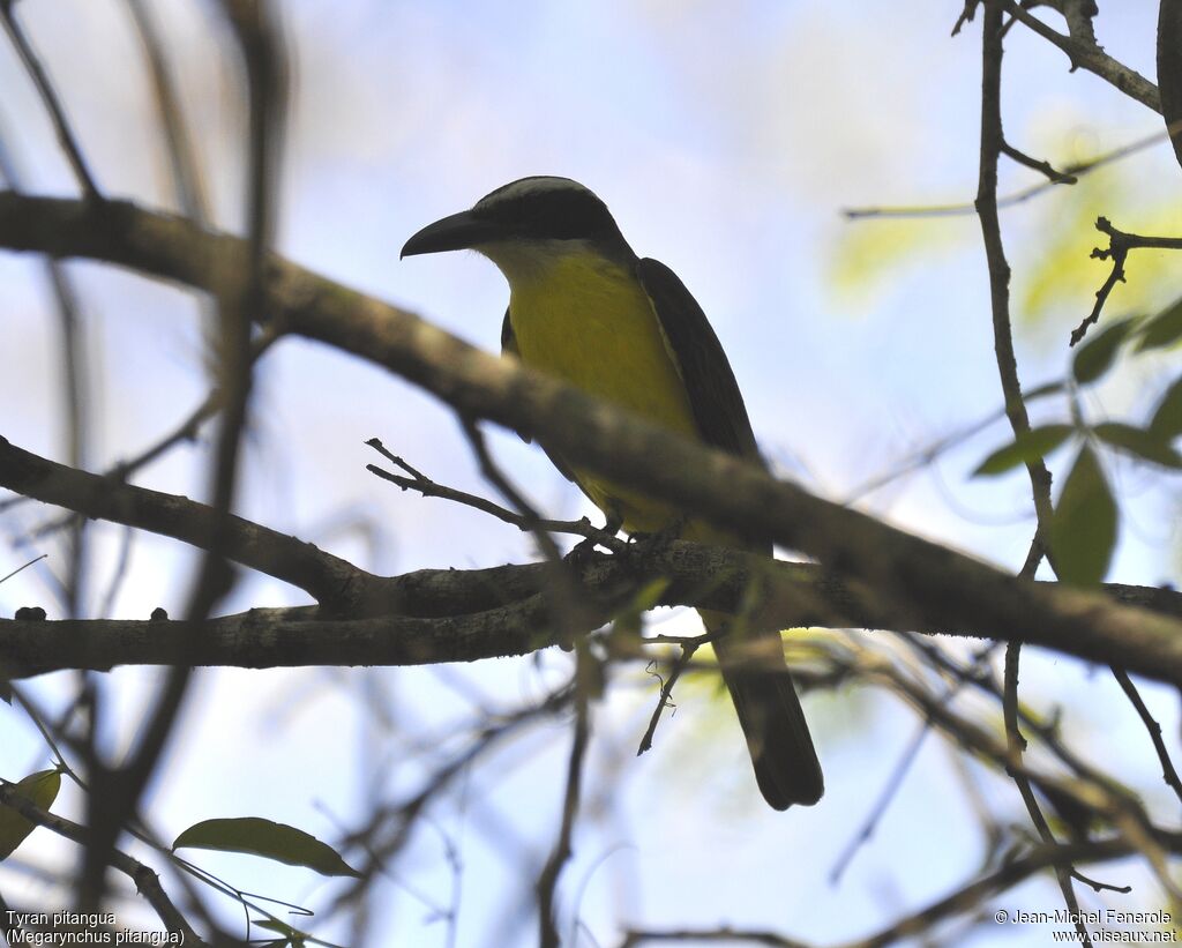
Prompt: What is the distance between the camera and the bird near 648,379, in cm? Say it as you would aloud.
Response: fifty-eight centimetres

